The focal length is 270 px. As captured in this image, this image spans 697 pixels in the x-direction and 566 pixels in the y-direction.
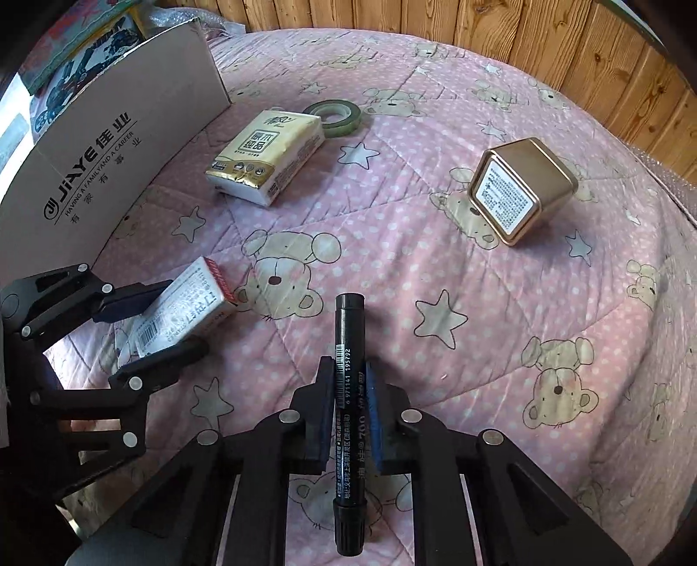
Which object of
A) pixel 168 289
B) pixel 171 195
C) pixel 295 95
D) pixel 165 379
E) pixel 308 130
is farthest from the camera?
pixel 295 95

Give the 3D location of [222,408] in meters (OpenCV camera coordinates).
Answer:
(-0.067, 0.060, 0.122)

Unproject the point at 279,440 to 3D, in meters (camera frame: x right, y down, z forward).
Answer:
(-0.020, 0.041, 0.067)

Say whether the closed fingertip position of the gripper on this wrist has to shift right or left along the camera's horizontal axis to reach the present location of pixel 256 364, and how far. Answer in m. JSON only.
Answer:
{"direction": "left", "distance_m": 0.048}

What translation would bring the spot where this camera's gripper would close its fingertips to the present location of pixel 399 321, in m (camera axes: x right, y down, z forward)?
(0.024, -0.023, 0.003)

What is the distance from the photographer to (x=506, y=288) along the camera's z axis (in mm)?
134

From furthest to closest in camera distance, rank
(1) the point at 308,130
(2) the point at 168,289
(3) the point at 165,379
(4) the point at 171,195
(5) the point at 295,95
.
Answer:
1. (5) the point at 295,95
2. (4) the point at 171,195
3. (1) the point at 308,130
4. (2) the point at 168,289
5. (3) the point at 165,379

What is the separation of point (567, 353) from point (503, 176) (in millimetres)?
110

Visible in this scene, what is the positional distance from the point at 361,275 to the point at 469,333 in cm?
6.5

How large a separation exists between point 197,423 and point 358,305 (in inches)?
4.37

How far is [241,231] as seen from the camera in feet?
0.514

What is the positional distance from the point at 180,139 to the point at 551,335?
336 millimetres

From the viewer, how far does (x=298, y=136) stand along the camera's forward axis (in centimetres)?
15.0

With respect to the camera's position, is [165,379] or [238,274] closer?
[165,379]

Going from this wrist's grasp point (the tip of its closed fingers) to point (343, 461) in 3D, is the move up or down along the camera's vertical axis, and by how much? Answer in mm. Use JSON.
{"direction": "down", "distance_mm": 36}

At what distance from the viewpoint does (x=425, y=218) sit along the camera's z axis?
15.1cm

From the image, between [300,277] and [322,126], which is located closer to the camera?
[300,277]

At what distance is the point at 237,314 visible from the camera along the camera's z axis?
0.456ft

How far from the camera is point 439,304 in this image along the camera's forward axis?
0.134 metres

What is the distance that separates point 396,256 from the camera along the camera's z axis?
144mm

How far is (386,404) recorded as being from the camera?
86 mm

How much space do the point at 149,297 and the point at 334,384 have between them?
119mm

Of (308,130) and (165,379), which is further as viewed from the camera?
(308,130)

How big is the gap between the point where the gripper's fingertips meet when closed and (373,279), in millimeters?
48

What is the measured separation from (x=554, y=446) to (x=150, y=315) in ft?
0.806

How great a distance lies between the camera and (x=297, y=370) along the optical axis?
128 millimetres

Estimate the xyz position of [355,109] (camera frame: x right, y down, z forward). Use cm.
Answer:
(0.6, -15.2, 18.2)
